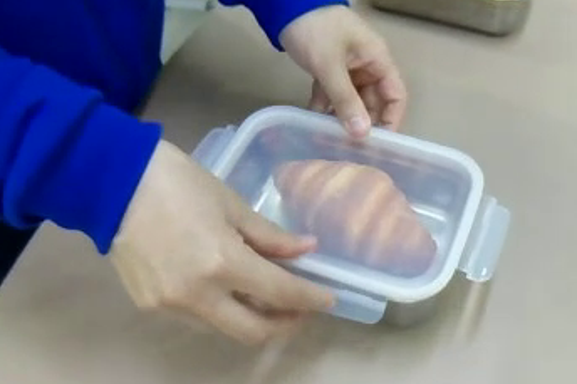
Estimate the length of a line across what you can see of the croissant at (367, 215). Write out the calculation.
Actual size ≈ 12.7 cm
Opposite edges: (277, 187), (432, 236)
Size in pixels = √((432 - 277)² + (236 - 187)²) = 163 px
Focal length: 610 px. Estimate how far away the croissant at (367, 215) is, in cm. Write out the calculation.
Distance from the camera = focal length · actual size / size in pixels = 610 · 12.7 / 163 = 47.5 cm
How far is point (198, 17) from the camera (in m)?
2.129
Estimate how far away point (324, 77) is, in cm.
44.2
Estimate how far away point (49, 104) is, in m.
0.310
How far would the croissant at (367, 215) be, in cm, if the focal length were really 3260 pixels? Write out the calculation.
Distance from the camera = focal length · actual size / size in pixels = 3260 · 12.7 / 163 = 254.0 cm
